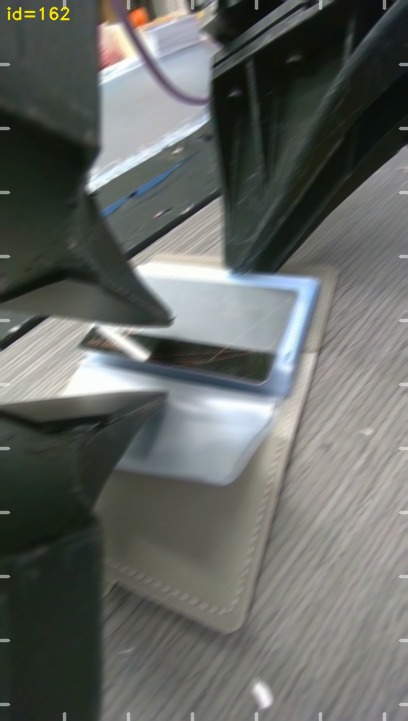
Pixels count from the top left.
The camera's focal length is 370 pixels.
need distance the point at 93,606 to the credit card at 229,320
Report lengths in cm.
Best guess: 12.8 centimeters.
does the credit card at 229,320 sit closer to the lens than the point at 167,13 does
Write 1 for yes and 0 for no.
1
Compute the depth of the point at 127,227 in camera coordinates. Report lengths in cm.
It's roughly 26.1 centimeters from the lens.
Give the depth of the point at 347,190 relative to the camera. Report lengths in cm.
It's about 15.5 centimeters away.
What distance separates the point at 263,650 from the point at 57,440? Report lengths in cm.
Close to 8.6 centimeters.
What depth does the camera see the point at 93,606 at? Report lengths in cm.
I'd say 3.4 centimeters.
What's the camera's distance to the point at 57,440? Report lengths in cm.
The depth is 5.1 centimeters.
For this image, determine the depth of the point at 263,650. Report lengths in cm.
Its depth is about 9.5 centimeters.
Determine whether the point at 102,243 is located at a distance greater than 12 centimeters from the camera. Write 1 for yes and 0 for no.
0
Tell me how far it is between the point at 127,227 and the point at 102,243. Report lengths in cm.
It comes to 19.6 centimeters.
